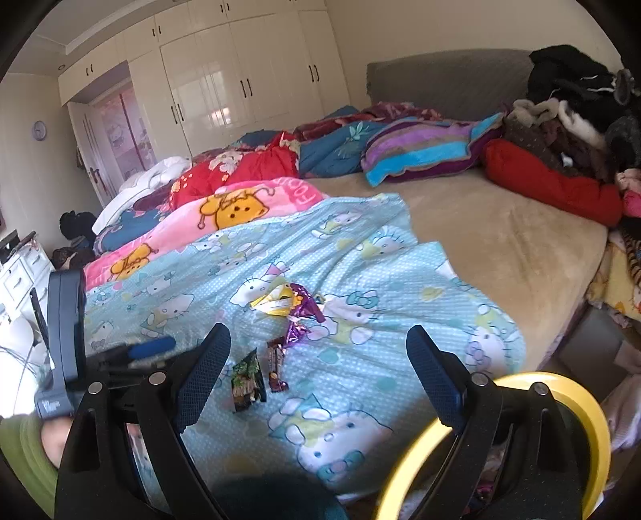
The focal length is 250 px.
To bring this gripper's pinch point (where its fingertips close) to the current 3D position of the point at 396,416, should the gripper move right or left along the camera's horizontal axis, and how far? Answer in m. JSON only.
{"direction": "right", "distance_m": 0.079}

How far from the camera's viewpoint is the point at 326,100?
2.47m

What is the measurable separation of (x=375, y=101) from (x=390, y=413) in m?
2.31

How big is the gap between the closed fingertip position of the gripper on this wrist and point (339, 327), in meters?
0.20

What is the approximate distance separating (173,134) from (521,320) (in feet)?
9.73

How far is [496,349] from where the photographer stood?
232 mm

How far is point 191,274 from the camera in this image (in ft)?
1.68

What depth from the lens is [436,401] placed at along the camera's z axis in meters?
0.08

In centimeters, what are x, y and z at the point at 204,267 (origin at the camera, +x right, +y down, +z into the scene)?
(-26.1, 1.1, 52.1)

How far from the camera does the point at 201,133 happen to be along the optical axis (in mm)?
2182

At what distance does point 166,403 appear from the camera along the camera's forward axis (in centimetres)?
6.2

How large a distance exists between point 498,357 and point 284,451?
0.887ft

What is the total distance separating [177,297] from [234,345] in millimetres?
198

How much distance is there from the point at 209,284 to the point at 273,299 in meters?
0.15

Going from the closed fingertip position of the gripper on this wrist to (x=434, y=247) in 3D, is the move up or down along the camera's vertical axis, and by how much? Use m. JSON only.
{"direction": "up", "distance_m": 0.060}

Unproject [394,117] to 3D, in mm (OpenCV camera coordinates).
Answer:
(420, -811, 1151)

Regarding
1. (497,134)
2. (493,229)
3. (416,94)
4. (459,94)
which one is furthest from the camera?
(416,94)

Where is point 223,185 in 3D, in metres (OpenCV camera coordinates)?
(-0.334, -0.274, 0.788)

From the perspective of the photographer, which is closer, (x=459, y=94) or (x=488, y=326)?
(x=488, y=326)

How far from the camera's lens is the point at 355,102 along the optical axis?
98.51 inches

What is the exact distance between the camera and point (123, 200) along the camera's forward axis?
39.97 inches

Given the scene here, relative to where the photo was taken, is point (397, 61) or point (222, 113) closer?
point (397, 61)

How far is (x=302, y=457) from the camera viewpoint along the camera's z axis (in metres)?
0.19

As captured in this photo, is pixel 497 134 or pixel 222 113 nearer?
pixel 497 134

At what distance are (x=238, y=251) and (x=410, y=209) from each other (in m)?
0.42

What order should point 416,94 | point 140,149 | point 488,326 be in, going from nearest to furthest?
point 488,326
point 416,94
point 140,149

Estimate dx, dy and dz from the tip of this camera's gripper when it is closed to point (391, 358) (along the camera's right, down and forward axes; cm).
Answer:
(8.3, 7.4, 13.0)
